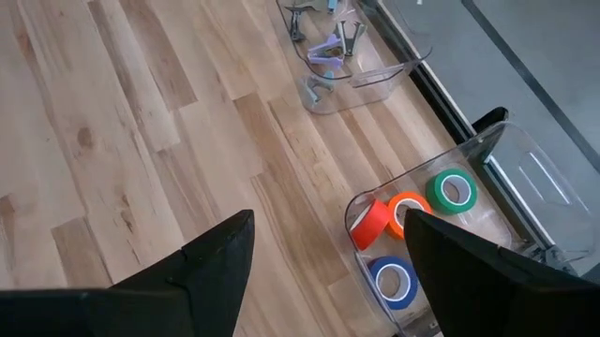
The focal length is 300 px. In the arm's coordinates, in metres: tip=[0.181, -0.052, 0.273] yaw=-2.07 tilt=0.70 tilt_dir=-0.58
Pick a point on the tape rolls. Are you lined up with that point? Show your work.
Tape rolls: pixel (450, 191)
Going straight down, the gripper lands at: (297, 260)
Error right in the picture ≈ 0.208 m
Error up in the picture ≈ 0.092 m
Picture right, in the arm's axes = (cos(yaw), sin(yaw)) = (cos(-2.07), sin(-2.07)) = (-0.479, -0.878)
Picture up, in the arm's axes = (-sin(yaw), cos(yaw)) = (0.878, -0.479)
Move = error right * picture right + error up * picture up = 0.208 * (-0.479, -0.878) + 0.092 * (0.878, -0.479) = (-0.019, -0.227) m
New position = tip + move = (0.181, -0.052) + (-0.019, -0.227) = (0.162, -0.279) m
Distance to move = sqrt((-0.019)^2 + (-0.227)^2) = 0.228 m
Lined up (within 0.02 m)? 0.228 >= 0.02, so no
